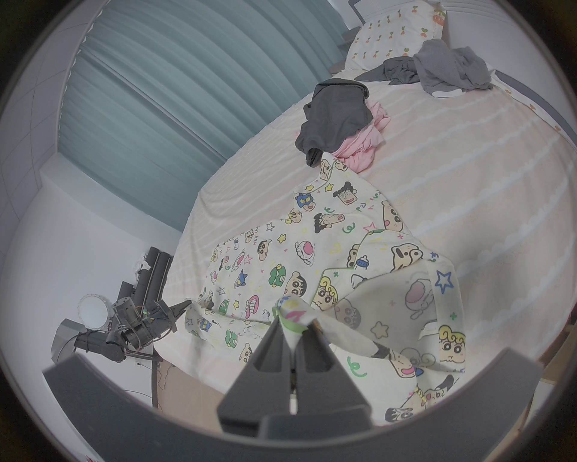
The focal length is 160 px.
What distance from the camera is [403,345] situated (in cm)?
12.8

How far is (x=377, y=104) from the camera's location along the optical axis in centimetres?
29.7

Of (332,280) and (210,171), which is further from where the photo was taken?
(210,171)

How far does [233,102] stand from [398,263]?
5.301 feet

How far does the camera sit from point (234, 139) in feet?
4.474

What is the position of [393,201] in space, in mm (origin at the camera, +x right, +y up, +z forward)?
(174, 49, 225)

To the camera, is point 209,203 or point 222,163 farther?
point 222,163

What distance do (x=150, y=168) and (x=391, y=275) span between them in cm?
231.6

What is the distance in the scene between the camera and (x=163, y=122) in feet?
3.483

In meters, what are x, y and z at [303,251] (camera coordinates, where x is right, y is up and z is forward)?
(0.029, -0.039, 0.289)

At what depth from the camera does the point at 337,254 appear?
238mm

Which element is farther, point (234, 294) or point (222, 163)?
point (222, 163)

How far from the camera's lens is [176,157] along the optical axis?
1.385m

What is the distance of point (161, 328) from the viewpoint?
0.281m

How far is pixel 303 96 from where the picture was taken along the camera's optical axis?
110.3 centimetres

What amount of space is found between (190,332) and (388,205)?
578 mm

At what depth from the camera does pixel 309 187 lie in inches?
14.26

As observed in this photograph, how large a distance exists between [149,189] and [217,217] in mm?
1866

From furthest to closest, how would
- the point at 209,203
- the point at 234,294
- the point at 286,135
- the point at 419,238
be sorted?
the point at 209,203
the point at 286,135
the point at 234,294
the point at 419,238

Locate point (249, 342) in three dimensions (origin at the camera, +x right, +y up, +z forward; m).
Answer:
(-0.075, -0.213, 0.256)

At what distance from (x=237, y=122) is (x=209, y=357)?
65.20 inches

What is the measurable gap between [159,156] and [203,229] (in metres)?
1.408

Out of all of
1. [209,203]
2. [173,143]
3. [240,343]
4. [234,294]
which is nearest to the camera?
[240,343]
